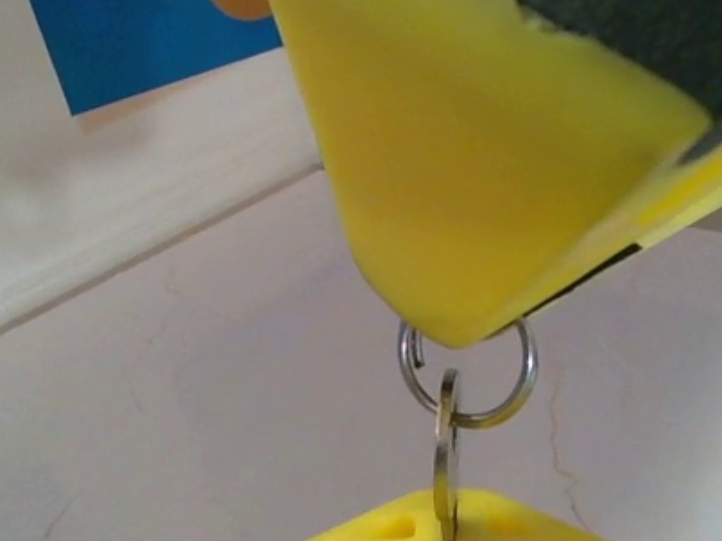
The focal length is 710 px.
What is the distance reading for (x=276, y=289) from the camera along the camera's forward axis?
53.5 centimetres

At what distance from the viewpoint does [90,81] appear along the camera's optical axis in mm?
582

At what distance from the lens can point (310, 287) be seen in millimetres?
530

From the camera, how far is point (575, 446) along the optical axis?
33.5cm

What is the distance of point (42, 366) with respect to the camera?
0.49m

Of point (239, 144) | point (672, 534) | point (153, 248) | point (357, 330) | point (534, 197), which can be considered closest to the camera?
point (534, 197)

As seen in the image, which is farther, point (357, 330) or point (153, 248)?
point (153, 248)

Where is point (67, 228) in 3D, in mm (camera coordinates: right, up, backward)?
(-231, 34, -586)

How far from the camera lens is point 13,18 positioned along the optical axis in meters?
0.53

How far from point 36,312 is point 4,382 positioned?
94 millimetres

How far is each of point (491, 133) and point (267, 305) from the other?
0.48 metres

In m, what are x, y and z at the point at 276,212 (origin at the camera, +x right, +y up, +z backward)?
(-0.077, 0.054, -0.671)

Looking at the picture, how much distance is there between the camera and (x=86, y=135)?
0.59 meters

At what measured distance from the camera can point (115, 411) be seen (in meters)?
0.43

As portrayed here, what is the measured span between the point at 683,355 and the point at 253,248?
1.184ft

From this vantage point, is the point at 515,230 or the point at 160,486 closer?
the point at 515,230

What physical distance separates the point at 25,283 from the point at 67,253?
0.126 feet
